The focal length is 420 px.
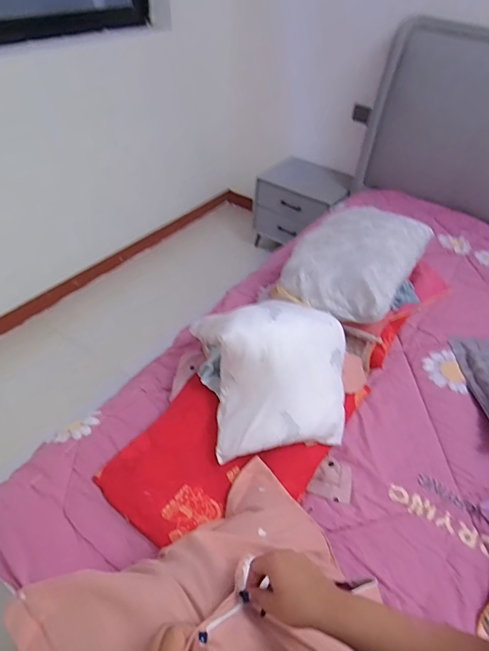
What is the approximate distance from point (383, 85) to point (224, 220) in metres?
1.025

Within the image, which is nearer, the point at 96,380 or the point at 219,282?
the point at 96,380

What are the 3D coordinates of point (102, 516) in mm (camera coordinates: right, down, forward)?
(-301, 406, 864)

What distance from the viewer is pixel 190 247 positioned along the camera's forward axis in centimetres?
234.3

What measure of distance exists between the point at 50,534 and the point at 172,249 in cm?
169.4

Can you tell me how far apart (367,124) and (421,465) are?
1682mm

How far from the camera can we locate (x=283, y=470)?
93.8 cm

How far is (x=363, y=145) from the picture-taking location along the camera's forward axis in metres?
2.117

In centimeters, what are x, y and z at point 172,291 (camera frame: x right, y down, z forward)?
(-38.3, -17.9, 226.1)

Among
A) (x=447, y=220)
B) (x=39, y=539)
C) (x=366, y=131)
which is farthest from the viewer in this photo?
(x=366, y=131)

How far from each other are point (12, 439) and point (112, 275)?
90.4 centimetres

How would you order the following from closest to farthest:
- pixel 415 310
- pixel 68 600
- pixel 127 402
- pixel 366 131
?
pixel 68 600
pixel 127 402
pixel 415 310
pixel 366 131

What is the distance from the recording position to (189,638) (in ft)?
1.264

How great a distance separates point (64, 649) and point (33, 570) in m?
0.402

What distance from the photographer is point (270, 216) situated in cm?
235.1

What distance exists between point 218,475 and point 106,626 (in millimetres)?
459

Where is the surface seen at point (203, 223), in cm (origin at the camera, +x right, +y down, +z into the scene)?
(-23.1, -57.7, 244.4)

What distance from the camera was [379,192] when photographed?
6.343 feet

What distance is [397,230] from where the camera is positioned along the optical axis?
1.266 meters

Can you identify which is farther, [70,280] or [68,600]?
[70,280]

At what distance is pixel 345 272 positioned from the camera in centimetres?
117.8

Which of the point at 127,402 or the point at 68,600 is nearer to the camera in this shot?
the point at 68,600

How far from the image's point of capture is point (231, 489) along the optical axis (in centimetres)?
87.6
